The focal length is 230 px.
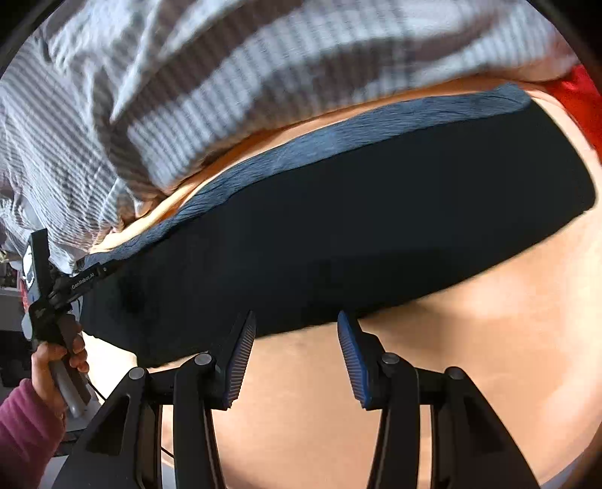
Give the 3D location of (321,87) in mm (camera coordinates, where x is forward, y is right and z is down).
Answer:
(156, 20, -141)

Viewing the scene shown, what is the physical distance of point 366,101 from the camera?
16.5 cm

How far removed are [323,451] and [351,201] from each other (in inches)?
8.12

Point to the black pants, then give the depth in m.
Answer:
(358,233), 0.161 m

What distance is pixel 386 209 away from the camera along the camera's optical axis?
0.153m

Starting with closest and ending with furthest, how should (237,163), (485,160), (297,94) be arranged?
(485,160), (297,94), (237,163)

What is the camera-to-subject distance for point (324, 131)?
6.79 inches

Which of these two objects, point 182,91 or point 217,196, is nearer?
point 182,91

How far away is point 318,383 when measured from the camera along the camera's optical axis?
0.529 feet

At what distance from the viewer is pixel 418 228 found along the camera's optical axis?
5.62 inches

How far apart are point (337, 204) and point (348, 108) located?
0.098 meters

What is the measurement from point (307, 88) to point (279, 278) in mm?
161

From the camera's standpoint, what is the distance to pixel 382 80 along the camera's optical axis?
0.468 feet

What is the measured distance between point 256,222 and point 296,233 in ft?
0.129

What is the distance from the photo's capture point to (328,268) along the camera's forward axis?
0.171m

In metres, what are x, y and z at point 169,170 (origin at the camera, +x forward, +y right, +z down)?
(0.243, -0.157, -0.105)

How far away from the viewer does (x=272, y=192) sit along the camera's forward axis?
0.636 feet

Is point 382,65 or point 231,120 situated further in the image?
point 231,120
